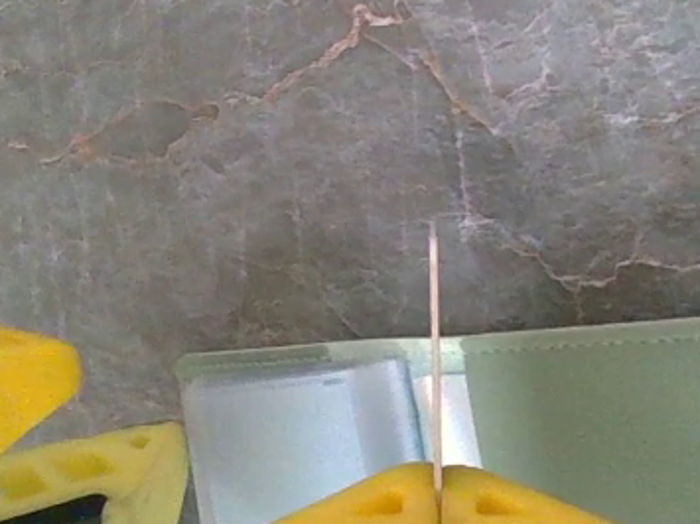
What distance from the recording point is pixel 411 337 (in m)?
0.174

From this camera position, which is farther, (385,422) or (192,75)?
(192,75)

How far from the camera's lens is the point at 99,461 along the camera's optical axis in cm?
16.2

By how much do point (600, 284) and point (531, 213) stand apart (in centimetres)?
1.9

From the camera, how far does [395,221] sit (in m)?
0.172

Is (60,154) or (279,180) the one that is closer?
(279,180)

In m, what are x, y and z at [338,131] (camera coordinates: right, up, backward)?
(-0.003, 0.031, -0.180)

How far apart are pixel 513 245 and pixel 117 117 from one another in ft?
0.469

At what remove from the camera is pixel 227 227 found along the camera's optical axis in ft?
0.697

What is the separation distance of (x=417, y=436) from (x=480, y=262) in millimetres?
43

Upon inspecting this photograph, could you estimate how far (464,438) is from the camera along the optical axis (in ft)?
0.546

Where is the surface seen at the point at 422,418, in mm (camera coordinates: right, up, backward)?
(16, -35, -172)

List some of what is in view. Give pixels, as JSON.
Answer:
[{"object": "thin gold-orange credit card", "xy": [434, 329]}]

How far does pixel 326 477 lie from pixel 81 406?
131 mm

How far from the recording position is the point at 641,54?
12.9 cm

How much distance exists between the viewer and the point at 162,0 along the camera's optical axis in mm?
220

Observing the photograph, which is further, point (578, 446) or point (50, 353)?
point (50, 353)

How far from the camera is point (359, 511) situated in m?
0.081
